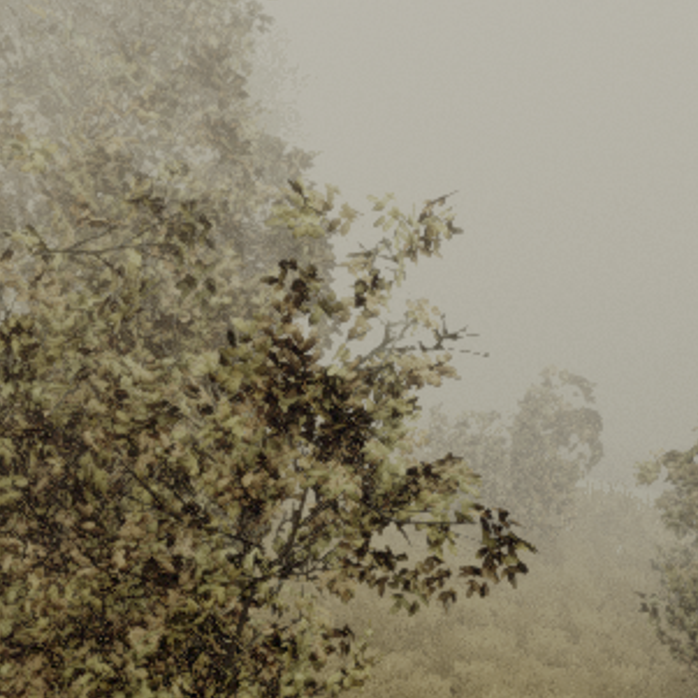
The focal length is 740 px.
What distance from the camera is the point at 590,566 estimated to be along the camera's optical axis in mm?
16650

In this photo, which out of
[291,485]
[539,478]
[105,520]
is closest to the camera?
[291,485]

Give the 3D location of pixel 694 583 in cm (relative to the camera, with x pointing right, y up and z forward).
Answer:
(416, -291, 917)

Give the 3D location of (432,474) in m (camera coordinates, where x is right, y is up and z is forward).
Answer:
(0.41, -0.66, 3.79)

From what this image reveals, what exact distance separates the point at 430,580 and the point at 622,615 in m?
11.3

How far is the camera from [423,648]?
376 inches

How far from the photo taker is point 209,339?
259 inches

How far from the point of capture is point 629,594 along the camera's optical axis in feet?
47.4

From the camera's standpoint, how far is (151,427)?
375 cm

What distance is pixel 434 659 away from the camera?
9304 millimetres

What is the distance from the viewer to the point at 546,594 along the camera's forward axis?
13173mm

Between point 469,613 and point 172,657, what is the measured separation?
26.1ft

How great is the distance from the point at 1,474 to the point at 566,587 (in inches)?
459

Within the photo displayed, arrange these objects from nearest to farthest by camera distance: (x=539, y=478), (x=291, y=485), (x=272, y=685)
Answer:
(x=291, y=485) → (x=272, y=685) → (x=539, y=478)

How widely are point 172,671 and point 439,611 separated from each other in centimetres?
705

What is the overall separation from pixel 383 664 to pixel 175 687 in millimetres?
5527

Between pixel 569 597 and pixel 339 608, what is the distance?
15.8ft

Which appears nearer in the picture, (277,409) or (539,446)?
(277,409)

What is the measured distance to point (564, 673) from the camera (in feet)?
32.2

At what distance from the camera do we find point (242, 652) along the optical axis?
3993 mm

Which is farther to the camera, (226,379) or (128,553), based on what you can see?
(128,553)

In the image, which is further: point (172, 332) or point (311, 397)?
point (172, 332)

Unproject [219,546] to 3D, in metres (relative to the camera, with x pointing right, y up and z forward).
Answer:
(-0.67, -1.03, 3.67)
